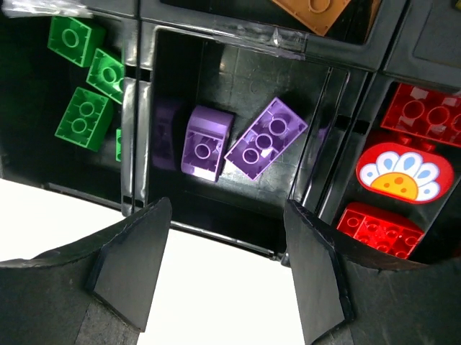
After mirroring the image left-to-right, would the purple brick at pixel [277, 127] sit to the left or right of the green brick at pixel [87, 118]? left
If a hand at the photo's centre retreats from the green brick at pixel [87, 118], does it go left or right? right
